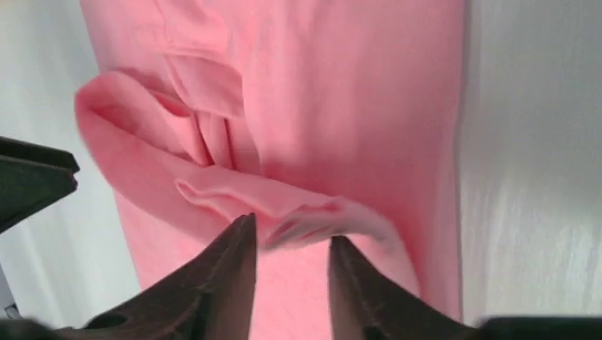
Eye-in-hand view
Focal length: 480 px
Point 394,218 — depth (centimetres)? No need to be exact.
~19 centimeters
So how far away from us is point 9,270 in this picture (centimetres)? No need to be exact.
~67 centimeters
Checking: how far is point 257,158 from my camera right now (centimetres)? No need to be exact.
~22 centimeters
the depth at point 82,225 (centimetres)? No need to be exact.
~42 centimeters
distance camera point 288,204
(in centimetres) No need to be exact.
~19 centimeters
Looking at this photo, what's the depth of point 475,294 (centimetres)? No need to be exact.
~18 centimeters
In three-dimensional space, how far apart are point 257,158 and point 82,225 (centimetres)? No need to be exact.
~27 centimeters
